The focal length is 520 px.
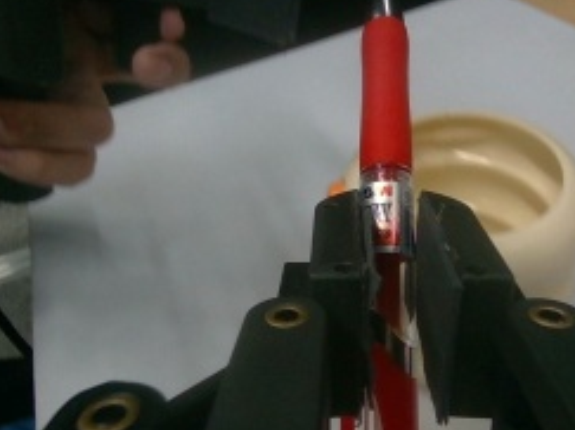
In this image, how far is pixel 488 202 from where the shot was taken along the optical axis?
244 millimetres

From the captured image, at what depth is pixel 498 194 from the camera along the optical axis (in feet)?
0.784

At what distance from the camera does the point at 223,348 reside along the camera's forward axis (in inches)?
11.05

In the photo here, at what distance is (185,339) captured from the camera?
0.290m

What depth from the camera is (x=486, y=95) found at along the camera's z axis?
15.91 inches

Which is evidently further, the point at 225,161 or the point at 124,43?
the point at 225,161

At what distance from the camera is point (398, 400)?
3.14 inches

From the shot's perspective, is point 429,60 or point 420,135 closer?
point 420,135

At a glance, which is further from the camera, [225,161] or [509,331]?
[225,161]

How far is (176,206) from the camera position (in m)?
0.374

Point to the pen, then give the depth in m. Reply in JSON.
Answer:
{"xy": [384, 79], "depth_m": 0.098}

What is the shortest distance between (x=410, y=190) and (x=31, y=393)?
1.233 ft

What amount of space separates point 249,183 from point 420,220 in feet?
0.962

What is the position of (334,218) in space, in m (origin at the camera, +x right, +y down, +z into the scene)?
(0.008, 0.001, 0.087)

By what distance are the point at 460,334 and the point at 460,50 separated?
0.449m

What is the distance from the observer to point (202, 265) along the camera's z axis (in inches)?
12.90

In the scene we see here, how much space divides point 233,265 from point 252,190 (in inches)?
2.75

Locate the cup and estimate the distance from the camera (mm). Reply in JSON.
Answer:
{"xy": [500, 180], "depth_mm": 236}

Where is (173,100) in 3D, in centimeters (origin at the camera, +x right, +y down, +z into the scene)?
(-10.3, -10.6, 48.7)
